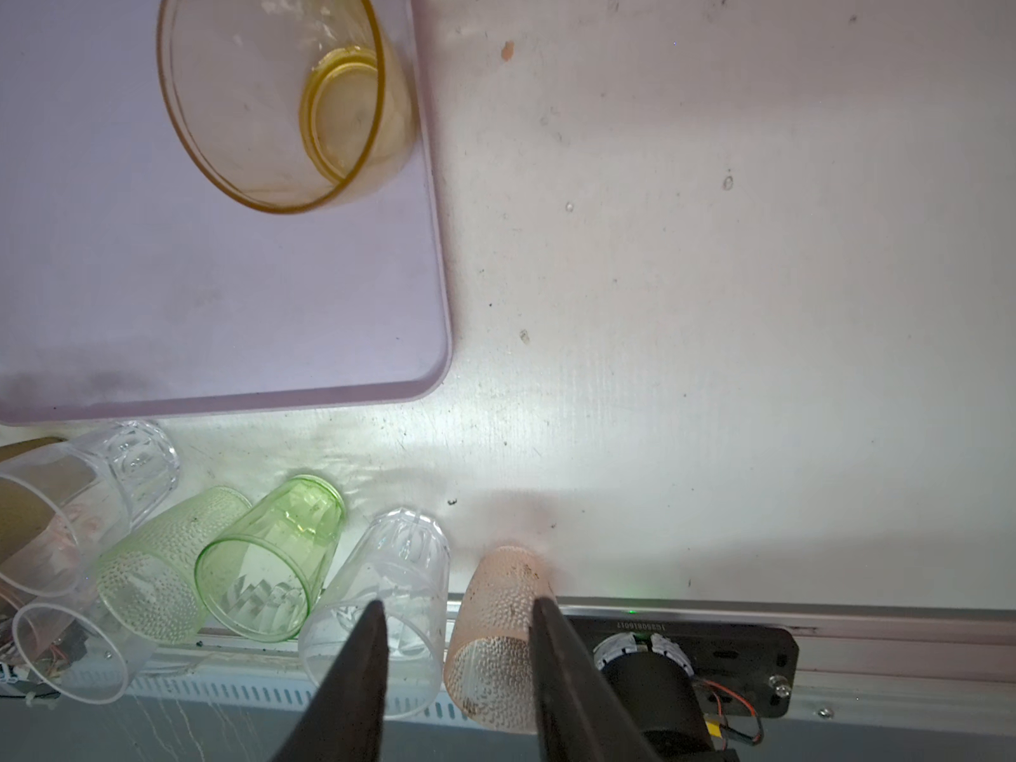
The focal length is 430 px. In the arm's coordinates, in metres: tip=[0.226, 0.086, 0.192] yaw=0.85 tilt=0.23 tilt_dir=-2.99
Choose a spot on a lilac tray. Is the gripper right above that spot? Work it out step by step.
Lilac tray: at (115, 294)
Spot straight below the gripper: (498, 369)
Gap right in the image ≈ -0.257 m
Gap up in the image ≈ 0.038 m
Image right, in the arm's axes = (cos(yaw), sin(yaw)) = (cos(0.85), sin(0.85)) = (0.660, 0.751)
Image up, in the arm's axes = (-sin(yaw), cos(yaw)) = (-0.751, 0.660)
Move = gap right × image right + gap up × image up = -0.257 × (0.660, 0.751) + 0.038 × (-0.751, 0.660) = (-0.198, -0.168) m
Goal = tip + move = (0.226, 0.086) + (-0.198, -0.168) = (0.028, -0.082) m
Distance to move = √((-0.198)² + (-0.168)²) = 0.260 m
Lined up (within 0.02 m)? 0.260 ≥ 0.02, so no
